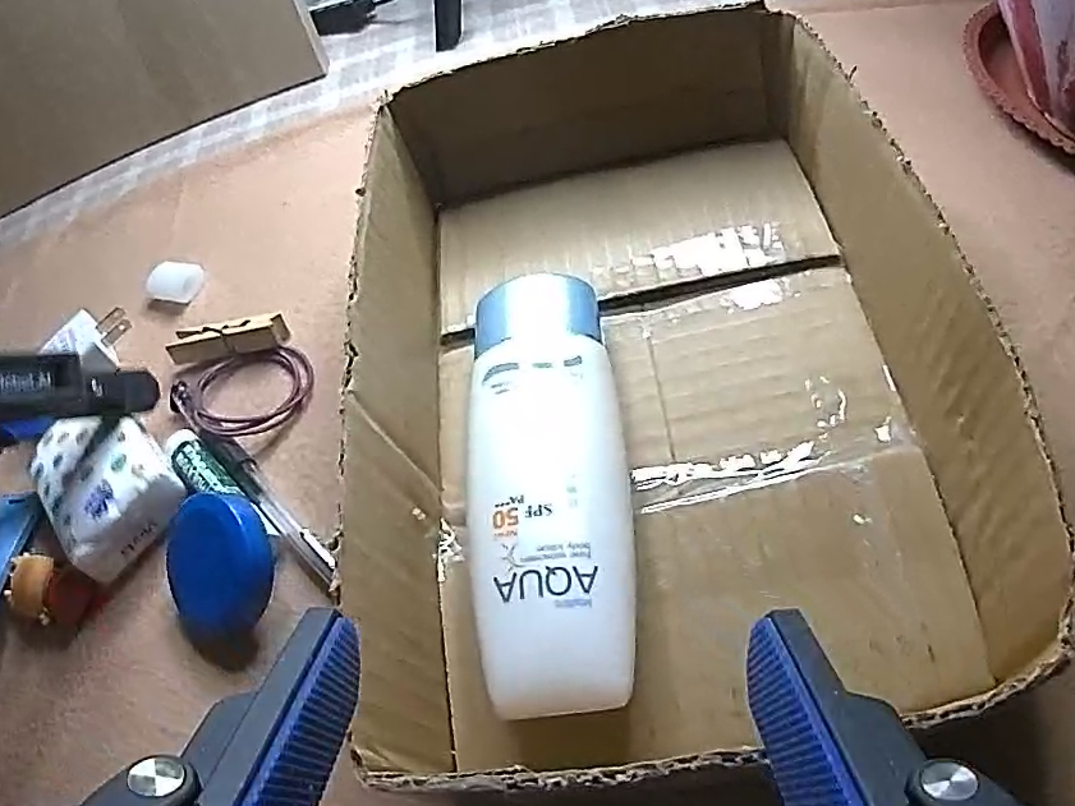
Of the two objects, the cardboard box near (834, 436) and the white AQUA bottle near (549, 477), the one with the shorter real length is the white AQUA bottle.
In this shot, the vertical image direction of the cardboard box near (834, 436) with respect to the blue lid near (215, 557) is up.
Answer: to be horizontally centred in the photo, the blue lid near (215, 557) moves right.
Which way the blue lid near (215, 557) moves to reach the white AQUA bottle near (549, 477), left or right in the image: right.
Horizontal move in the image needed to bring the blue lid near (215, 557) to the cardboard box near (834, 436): right.
